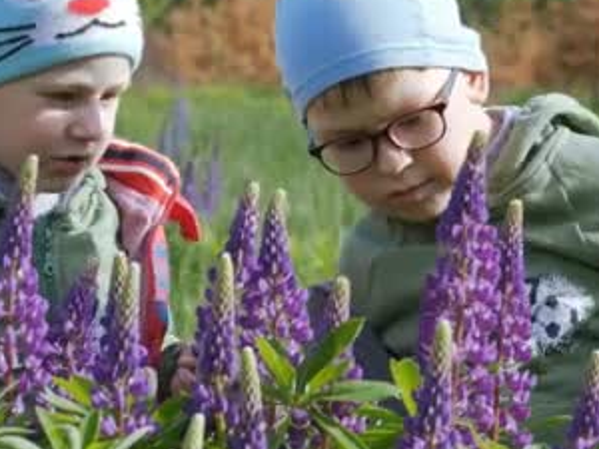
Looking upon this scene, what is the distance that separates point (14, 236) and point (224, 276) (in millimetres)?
553

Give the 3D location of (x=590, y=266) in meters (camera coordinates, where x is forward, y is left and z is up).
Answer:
(5.69, -0.48, -0.07)

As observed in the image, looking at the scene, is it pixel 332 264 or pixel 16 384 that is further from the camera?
pixel 332 264

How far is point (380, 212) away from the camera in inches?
233

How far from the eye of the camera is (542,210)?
18.7ft

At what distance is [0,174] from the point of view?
5.98 meters

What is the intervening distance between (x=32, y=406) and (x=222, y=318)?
47cm

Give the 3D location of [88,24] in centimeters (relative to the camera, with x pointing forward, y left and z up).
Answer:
(578, 36, 34)

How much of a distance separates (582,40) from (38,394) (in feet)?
95.5

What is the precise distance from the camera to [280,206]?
3661 millimetres

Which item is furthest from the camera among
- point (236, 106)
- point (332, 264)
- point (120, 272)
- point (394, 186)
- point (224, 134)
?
point (236, 106)

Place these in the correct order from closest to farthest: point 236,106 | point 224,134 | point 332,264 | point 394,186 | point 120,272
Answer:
point 120,272
point 394,186
point 332,264
point 224,134
point 236,106

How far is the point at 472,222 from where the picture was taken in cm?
373

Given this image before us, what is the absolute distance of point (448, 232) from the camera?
3743 millimetres

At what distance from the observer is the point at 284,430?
3.49 metres

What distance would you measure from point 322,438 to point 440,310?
24 cm

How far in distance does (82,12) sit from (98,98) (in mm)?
154

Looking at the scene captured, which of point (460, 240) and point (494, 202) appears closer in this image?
point (460, 240)

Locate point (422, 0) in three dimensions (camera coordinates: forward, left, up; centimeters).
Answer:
(540, -19, 35)

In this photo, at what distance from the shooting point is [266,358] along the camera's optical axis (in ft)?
11.2

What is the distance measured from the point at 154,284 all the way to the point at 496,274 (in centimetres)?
235

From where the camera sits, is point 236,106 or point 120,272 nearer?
point 120,272

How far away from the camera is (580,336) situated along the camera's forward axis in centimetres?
563
